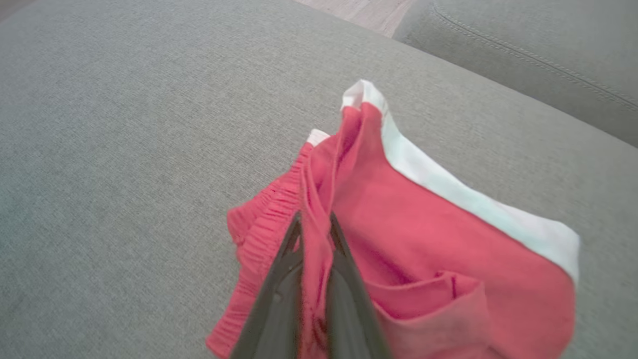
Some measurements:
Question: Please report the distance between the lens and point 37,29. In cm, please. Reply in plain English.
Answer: The distance from the camera to point 37,29 is 28.7 centimetres.

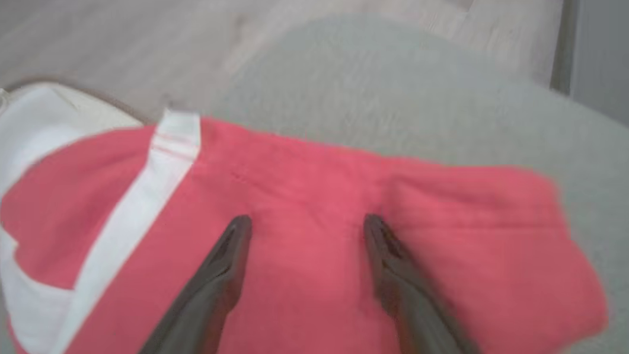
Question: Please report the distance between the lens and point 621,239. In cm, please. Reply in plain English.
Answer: The distance from the camera to point 621,239 is 17.4 centimetres.

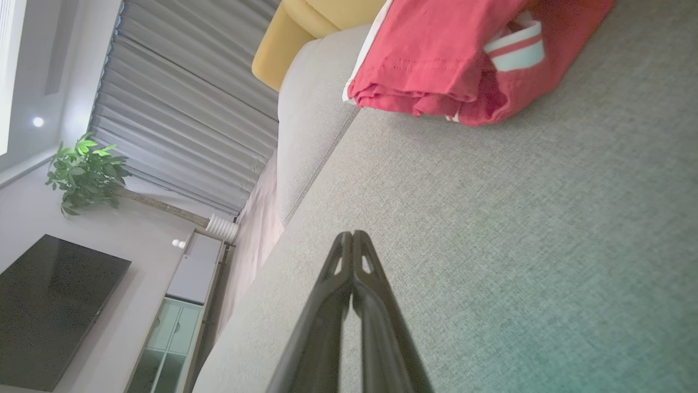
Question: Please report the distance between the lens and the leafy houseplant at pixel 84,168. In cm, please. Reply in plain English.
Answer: The distance from the camera to the leafy houseplant at pixel 84,168 is 255.3 centimetres.

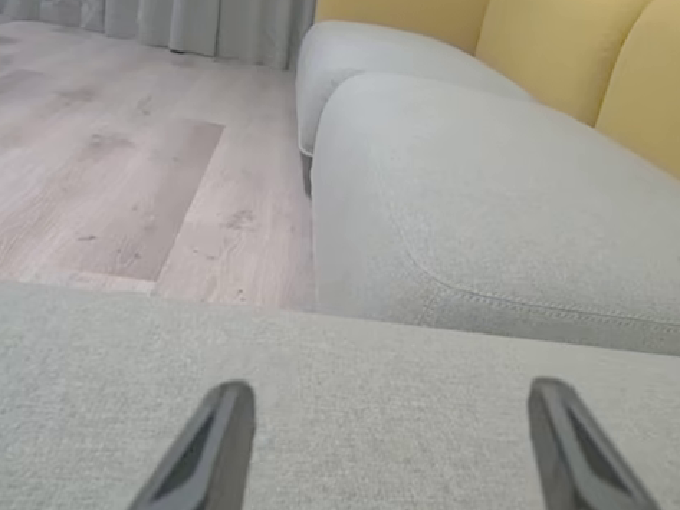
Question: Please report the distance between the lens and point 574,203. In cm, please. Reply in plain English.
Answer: The distance from the camera to point 574,203 is 74.9 centimetres.

